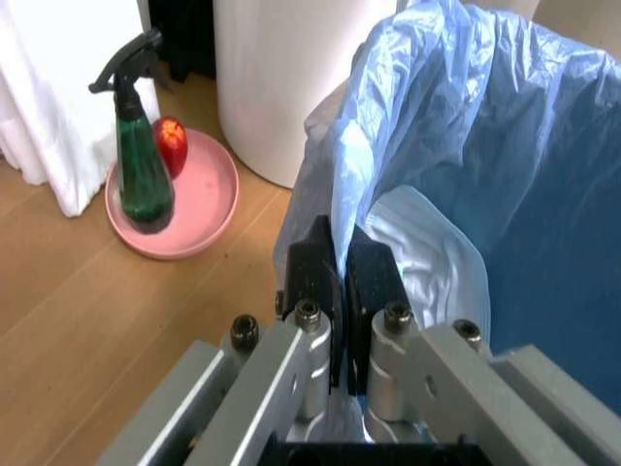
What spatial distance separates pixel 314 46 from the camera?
0.431m

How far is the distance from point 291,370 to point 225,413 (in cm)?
1.9

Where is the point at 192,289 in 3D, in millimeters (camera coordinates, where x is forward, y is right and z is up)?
(489, -182, -64)

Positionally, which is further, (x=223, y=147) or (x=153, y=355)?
(x=223, y=147)

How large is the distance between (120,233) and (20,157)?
0.561ft

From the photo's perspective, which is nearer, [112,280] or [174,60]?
[112,280]

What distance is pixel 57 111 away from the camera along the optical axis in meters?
0.413

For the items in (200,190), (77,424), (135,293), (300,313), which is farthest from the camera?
(200,190)

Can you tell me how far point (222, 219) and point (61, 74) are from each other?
0.261 metres

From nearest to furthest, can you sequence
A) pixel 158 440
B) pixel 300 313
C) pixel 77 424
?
1. pixel 158 440
2. pixel 300 313
3. pixel 77 424

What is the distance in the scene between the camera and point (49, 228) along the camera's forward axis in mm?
481

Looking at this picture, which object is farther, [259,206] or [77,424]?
[259,206]

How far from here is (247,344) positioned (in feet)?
0.290

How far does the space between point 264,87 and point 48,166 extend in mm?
317

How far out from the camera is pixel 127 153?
427 millimetres

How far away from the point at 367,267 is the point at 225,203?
48.6 centimetres

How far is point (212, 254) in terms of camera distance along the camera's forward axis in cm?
52.3

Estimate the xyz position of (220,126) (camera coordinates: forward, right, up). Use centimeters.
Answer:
(65.4, -18.5, 16.9)

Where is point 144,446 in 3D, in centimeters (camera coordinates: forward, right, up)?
(6.1, -3.2, -3.1)

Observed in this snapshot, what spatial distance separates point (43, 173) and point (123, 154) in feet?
0.584

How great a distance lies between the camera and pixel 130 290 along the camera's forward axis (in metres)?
0.466

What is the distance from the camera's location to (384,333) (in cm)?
9.0

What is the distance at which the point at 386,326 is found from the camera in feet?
0.297
